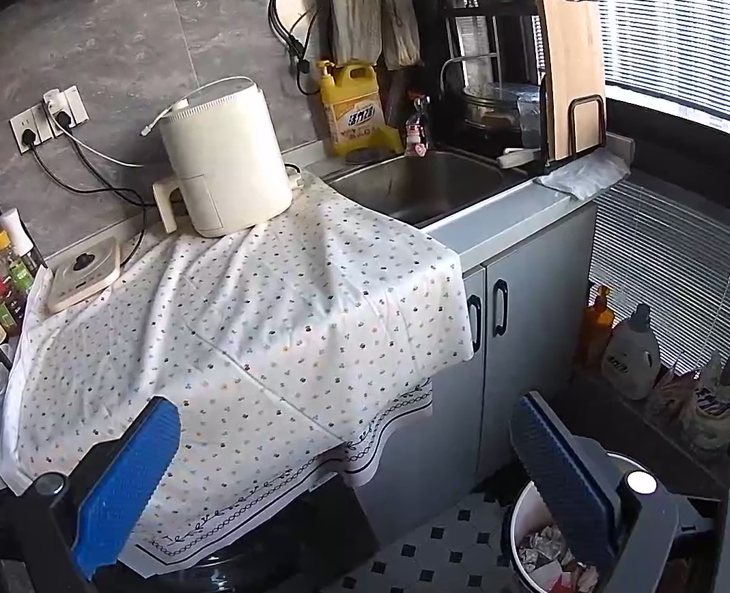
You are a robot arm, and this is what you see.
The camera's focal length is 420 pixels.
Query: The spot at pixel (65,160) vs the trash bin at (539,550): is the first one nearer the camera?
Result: No.
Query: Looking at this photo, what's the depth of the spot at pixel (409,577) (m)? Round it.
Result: 1.01
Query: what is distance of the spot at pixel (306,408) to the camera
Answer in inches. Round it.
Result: 22
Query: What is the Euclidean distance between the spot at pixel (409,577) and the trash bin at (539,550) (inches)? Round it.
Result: 23
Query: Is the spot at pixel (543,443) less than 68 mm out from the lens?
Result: No.
